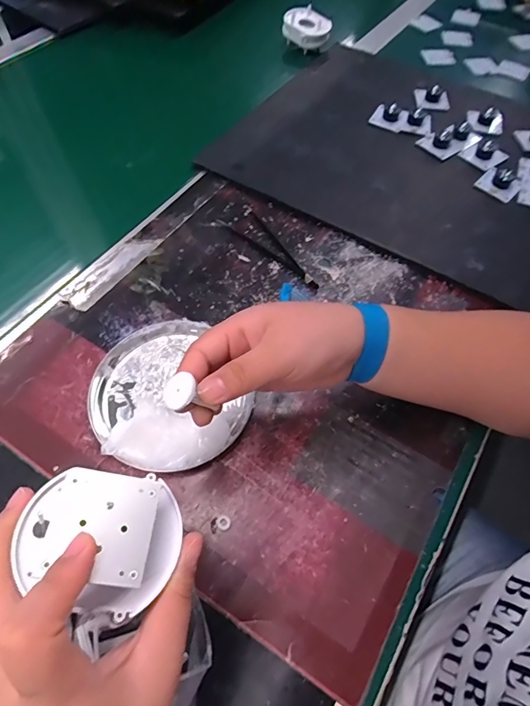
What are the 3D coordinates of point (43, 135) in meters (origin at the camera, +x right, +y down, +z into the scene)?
(-0.413, -0.406, 0.786)

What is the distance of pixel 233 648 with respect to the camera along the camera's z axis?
26.2 centimetres

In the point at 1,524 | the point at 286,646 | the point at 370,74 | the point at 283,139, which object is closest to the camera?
the point at 1,524

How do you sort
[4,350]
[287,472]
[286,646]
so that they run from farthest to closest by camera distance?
[4,350] > [287,472] > [286,646]

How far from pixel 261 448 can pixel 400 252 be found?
24.4 centimetres

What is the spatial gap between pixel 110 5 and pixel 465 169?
0.61m

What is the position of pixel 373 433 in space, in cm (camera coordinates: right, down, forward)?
(8.7, 6.4, 33.3)

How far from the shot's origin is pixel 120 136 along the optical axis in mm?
838

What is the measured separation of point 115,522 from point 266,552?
14.2 centimetres

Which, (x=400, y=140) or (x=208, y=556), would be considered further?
(x=400, y=140)

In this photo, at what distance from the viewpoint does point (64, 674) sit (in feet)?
0.49

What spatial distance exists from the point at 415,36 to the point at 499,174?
0.38 m

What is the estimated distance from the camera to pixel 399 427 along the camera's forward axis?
1.101 ft

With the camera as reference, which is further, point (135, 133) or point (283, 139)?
point (135, 133)

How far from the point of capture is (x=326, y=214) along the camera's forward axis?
0.45 meters

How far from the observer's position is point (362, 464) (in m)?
0.32

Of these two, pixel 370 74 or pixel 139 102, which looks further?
pixel 139 102

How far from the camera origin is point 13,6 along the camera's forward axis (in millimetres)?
715

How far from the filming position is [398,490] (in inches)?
12.21

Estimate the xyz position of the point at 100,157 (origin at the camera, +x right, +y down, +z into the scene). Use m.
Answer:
(-0.338, -0.401, 0.860)

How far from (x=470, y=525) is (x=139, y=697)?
424mm

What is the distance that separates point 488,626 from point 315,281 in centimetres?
29.8

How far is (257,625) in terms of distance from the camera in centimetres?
26.8
